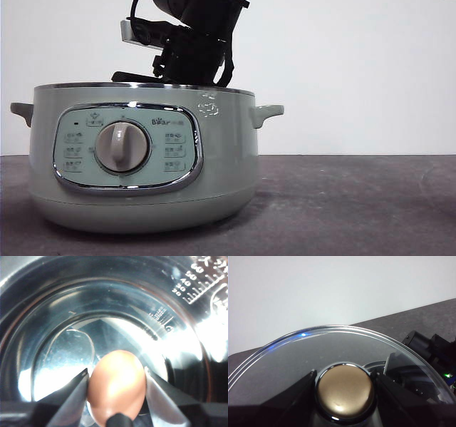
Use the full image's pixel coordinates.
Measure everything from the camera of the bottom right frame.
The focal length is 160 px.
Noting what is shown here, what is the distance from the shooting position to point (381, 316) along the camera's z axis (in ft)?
3.109

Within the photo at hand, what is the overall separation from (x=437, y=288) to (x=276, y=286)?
0.892 metres

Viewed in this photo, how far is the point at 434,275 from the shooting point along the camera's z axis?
3.002 ft

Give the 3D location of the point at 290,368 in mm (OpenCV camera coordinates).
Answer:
(-69, 34, 207)

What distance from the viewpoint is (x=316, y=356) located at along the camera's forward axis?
214mm

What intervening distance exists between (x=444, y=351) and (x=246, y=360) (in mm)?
289

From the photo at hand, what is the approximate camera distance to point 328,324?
2.816 feet

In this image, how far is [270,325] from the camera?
0.748 m

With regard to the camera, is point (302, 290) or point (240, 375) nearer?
point (240, 375)

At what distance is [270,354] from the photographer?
206 millimetres

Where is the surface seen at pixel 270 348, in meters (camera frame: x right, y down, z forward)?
(-0.094, 0.009, 0.206)

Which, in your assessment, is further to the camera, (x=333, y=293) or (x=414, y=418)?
(x=333, y=293)

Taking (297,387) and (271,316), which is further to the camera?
(271,316)

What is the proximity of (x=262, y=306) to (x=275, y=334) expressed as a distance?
147mm

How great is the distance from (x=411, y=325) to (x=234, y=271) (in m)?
0.818

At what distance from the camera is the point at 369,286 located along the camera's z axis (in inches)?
32.28

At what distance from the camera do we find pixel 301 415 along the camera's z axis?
0.093 metres

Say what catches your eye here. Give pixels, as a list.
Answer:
- glass lid [299, 359]
